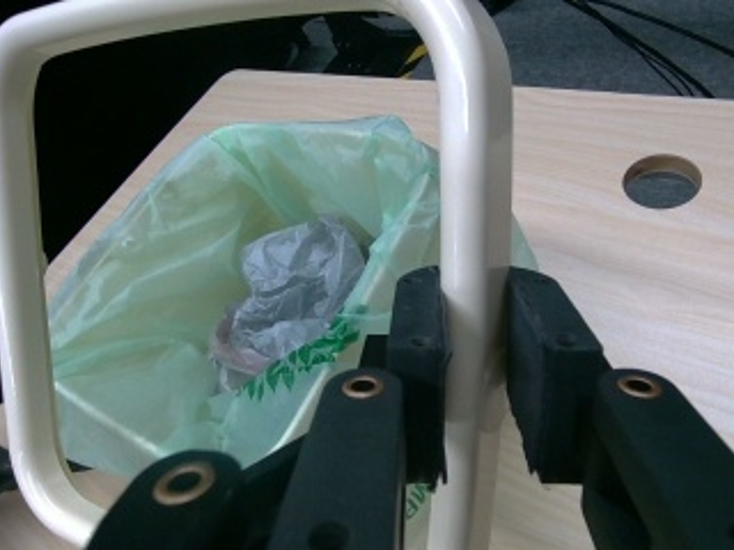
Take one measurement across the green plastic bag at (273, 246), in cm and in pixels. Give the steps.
Real size ≈ 19.9 cm
Edge pixels: (91, 466), (381, 117)
Apparent size = √((381 − 91)² + (466 − 117)²) = 454 px
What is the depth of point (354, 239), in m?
0.27
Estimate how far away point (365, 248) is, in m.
0.27
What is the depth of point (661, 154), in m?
0.35
